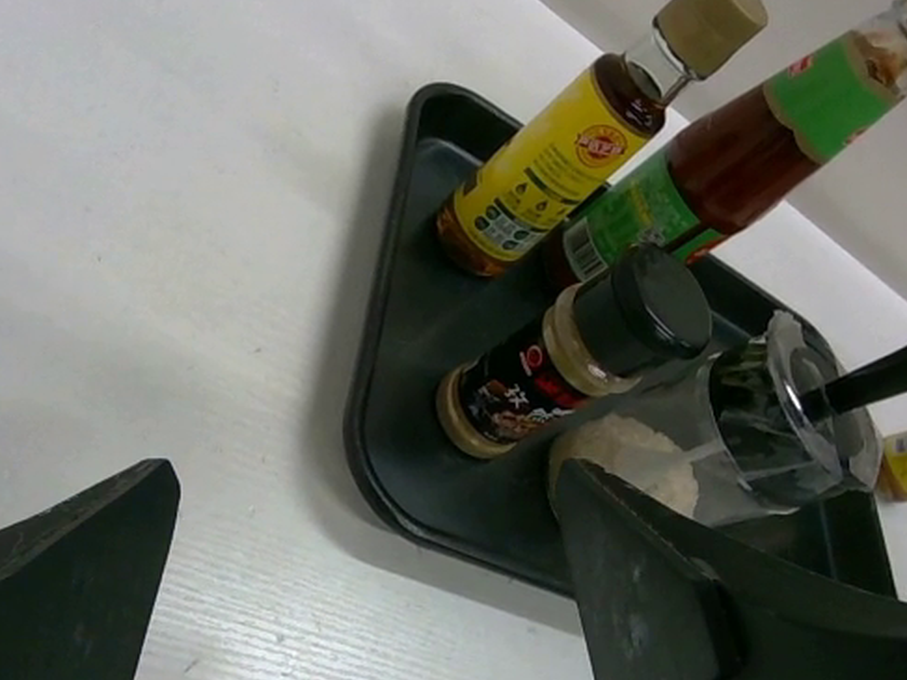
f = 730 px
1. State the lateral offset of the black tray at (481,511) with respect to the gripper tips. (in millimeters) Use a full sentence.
In the left-right direction, the black tray at (481,511) is displaced from the claw by 43 mm right.
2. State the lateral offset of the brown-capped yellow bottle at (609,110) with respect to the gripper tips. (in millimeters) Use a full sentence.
In the left-right direction, the brown-capped yellow bottle at (609,110) is displaced from the claw by 87 mm right.
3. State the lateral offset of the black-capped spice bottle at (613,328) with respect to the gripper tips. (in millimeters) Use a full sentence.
In the left-right direction, the black-capped spice bottle at (613,328) is displaced from the claw by 76 mm right.
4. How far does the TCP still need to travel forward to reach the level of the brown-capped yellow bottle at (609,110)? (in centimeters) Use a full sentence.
In the gripper's forward direction, the gap from the tips to the brown-capped yellow bottle at (609,110) measures 16.9 cm.
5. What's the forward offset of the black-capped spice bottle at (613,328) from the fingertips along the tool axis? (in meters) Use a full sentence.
Measured along the approach axis, the fingertips are short of the black-capped spice bottle at (613,328) by 0.079 m.
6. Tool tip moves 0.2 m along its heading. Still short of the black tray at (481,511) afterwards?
no
